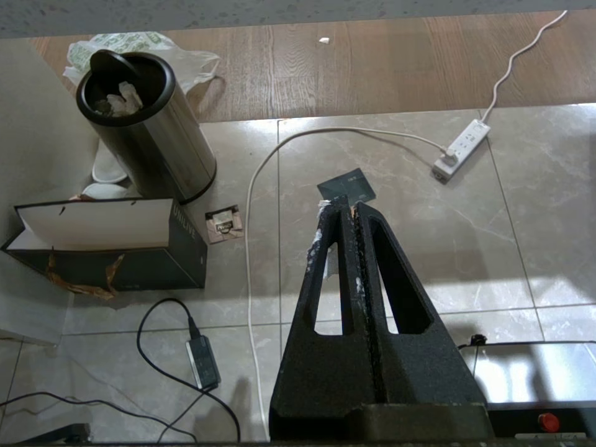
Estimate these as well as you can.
Check whether the distance from the camera to the point at x=153, y=371 is below 200 cm. (yes/no)
yes
How much distance separates the camera from the point at x=516, y=251?
100.8 cm
Give me the depth of the point at x=136, y=382.
93.7 cm
In terms of distance to the camera, which is greater: the point at x=63, y=353 or the point at x=302, y=144?
the point at x=302, y=144
the depth at the point at x=595, y=199?
105.2 cm
How far away does the point at x=262, y=170 sit from the point where this was shot?
116.7 cm
